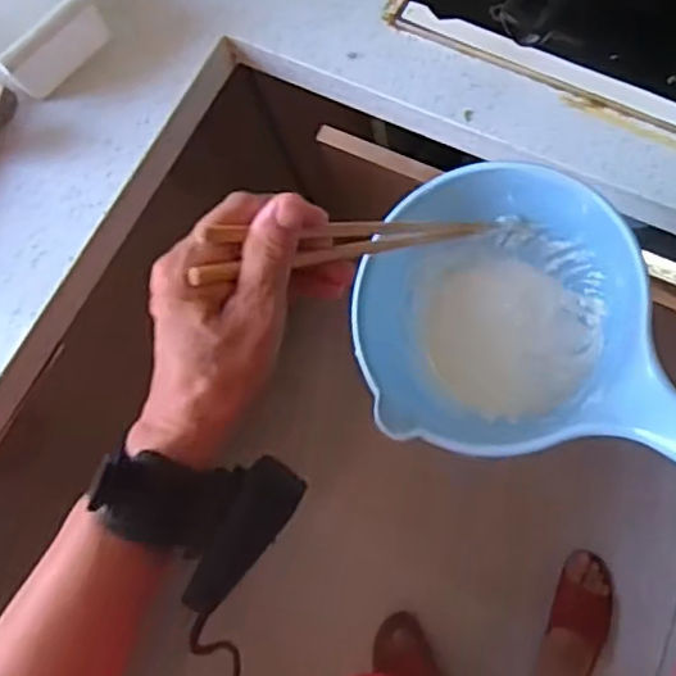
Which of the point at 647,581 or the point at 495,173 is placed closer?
the point at 495,173

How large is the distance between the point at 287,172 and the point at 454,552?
0.694 metres

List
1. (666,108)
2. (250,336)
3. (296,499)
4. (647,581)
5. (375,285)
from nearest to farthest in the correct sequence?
(250,336) → (296,499) → (375,285) → (666,108) → (647,581)

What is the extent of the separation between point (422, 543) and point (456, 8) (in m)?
0.896

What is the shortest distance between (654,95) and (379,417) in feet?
1.137

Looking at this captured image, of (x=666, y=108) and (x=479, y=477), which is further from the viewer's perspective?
(x=479, y=477)

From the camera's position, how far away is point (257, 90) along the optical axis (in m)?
0.787

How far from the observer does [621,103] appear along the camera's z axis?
1.860 ft

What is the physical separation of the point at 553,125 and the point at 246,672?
3.115 feet

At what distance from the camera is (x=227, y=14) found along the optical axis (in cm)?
64.7

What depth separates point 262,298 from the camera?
366mm

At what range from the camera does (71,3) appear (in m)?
0.587

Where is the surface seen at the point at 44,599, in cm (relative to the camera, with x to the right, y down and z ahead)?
(-12.2, 10.7, 37.4)

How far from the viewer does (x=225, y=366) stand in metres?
0.367

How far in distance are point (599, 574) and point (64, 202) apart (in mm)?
943

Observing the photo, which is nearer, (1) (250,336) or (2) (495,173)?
(1) (250,336)

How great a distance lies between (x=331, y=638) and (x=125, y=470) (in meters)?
0.970

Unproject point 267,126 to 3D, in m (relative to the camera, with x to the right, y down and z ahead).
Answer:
(-0.077, -0.235, 0.827)

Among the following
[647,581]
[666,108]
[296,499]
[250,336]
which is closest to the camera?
[250,336]

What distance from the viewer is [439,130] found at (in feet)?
1.972

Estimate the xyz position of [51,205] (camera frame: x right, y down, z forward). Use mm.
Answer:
(-224, -109, 630)

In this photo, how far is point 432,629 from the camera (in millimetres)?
1250

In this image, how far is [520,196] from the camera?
490 mm
